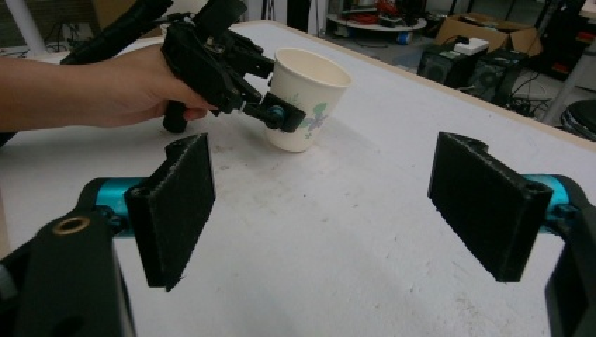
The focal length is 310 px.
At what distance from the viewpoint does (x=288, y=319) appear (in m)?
0.18

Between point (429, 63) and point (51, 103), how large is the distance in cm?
165.4

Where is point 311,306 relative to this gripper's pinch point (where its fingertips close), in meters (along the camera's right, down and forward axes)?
(0.000, 0.080, 0.077)

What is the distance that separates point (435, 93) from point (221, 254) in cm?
37.9

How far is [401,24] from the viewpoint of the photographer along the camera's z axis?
9.514ft

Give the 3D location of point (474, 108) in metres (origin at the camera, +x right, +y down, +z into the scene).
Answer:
(0.237, -0.079, 0.407)

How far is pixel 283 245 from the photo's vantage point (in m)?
0.23

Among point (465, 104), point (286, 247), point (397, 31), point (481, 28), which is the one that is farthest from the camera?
point (397, 31)

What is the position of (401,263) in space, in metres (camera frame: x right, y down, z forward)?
(0.074, 0.068, 0.217)

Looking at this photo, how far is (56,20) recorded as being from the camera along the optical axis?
1793 millimetres

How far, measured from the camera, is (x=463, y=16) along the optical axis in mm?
2321

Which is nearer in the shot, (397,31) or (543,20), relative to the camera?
(543,20)

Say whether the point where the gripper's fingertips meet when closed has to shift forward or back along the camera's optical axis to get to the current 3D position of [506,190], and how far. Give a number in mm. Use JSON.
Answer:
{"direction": "back", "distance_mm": 38}

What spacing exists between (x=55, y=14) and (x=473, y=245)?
2.42m

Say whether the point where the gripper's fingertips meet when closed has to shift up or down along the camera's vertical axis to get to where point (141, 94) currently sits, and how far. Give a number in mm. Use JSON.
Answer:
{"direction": "up", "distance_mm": 67}

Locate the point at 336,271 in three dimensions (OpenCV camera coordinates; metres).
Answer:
(0.027, 0.071, 0.209)

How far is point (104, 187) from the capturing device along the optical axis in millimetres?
81

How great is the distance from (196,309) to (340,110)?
28.5 centimetres

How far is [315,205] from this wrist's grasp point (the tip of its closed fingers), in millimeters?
147

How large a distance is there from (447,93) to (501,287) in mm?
315

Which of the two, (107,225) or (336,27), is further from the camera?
(336,27)

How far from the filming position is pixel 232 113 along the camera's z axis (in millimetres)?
372

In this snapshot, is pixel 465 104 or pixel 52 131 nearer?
pixel 52 131

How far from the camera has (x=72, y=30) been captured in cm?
186.0

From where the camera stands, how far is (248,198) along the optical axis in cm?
26.0

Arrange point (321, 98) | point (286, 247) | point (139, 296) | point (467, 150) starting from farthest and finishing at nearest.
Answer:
point (321, 98), point (286, 247), point (139, 296), point (467, 150)

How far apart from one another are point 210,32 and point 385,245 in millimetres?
228
